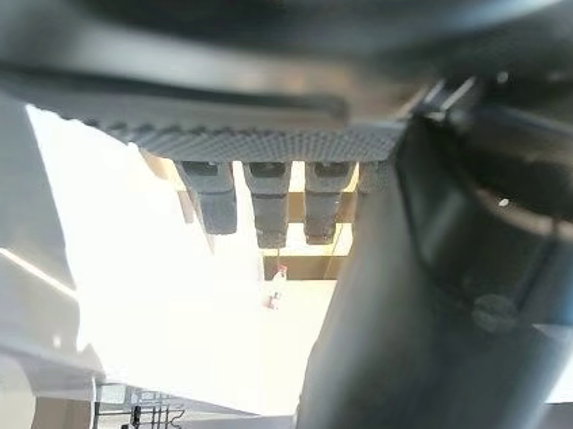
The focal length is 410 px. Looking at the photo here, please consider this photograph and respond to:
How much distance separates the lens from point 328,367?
0.223 feet

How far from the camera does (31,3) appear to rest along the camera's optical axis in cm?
5.4

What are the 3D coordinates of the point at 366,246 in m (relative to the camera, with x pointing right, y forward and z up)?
(0.012, 0.063, -0.005)

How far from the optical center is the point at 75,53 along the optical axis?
0.193 ft

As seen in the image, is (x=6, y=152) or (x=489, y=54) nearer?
(x=489, y=54)

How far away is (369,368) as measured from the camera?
0.061 meters

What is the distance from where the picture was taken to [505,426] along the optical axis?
0.059 m

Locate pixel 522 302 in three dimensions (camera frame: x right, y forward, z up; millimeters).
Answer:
(31, 51, -11)

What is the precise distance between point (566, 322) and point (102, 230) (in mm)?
112

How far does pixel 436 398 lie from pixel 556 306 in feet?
0.069

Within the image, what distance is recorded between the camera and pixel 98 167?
11.5cm

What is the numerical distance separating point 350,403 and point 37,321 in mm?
77

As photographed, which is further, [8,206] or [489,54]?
[8,206]

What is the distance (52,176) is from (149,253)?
0.058 metres

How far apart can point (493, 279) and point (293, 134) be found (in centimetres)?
3.9

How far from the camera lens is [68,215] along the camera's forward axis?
10.6 centimetres

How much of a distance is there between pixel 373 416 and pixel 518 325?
1.04 inches

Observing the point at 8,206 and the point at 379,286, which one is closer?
the point at 379,286

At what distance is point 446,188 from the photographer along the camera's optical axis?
0.053 metres

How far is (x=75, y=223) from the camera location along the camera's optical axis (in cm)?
10.8

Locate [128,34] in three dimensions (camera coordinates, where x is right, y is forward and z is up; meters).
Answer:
(-0.019, 0.057, 0.022)
